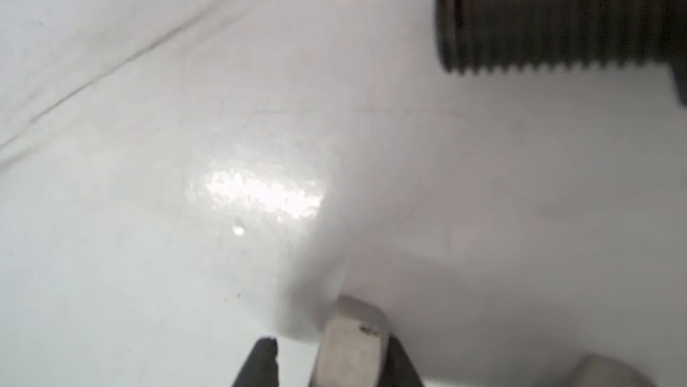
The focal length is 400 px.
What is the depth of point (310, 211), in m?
0.088
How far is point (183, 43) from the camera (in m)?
0.082
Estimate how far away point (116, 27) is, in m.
0.085
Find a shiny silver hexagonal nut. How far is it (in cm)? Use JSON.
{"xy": [356, 334], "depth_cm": 8.7}
